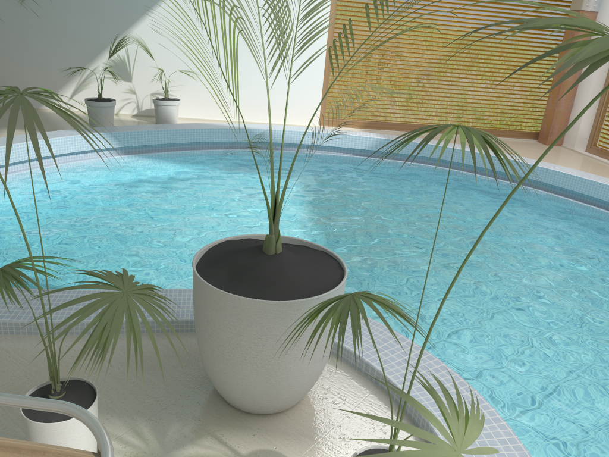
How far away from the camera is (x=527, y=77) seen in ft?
45.4

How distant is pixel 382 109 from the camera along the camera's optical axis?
16.3 m

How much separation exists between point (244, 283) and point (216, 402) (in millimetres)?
650

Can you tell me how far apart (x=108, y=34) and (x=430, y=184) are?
5247 mm

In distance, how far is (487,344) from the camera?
3.50m

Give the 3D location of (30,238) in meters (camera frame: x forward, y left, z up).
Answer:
(4.41, 2.29, -0.08)

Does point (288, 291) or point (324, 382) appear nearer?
point (288, 291)

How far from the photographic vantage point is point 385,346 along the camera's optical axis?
277cm

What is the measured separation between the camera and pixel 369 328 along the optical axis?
4.98 feet

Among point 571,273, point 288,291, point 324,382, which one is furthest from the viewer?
point 571,273

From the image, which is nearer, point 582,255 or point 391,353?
point 391,353

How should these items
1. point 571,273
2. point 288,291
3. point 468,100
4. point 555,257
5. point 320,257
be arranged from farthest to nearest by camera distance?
point 468,100 → point 555,257 → point 571,273 → point 320,257 → point 288,291

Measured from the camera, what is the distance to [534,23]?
0.87 meters

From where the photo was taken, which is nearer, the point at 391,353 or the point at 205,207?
the point at 391,353

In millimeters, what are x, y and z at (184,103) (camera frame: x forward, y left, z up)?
(8439, 1918, 2003)

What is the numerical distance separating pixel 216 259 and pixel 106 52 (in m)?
6.91

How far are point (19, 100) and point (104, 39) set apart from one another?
7.52 m

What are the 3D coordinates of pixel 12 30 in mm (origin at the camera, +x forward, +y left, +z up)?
(7730, 4276, 2898)

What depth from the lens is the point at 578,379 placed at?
3.21 m

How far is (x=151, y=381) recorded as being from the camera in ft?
8.08

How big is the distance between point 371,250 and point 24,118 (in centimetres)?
383

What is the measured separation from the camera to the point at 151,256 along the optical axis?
14.1 ft

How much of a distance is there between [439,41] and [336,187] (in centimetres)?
413
